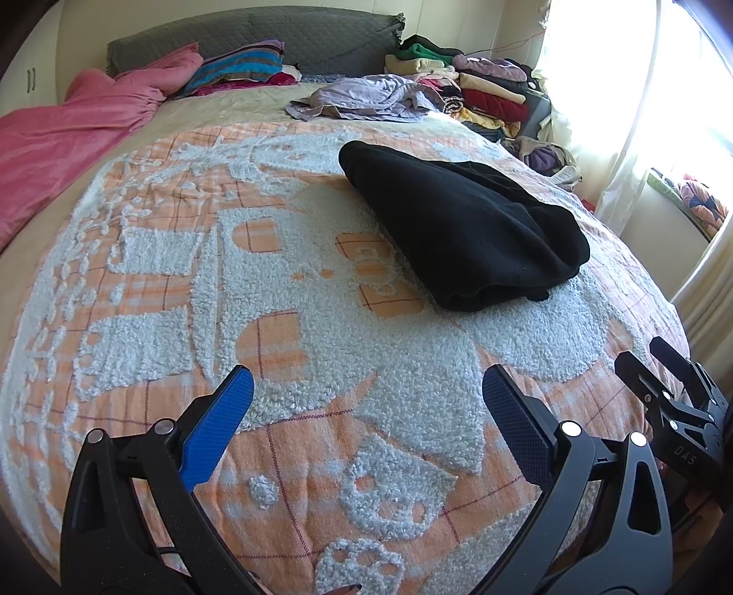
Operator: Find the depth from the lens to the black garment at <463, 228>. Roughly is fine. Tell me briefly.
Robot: Roughly 190 millimeters from the viewpoint.
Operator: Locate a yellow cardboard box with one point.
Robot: No yellow cardboard box in view, so I can't say.
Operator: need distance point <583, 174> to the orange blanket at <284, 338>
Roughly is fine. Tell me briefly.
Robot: roughly 1944 millimeters
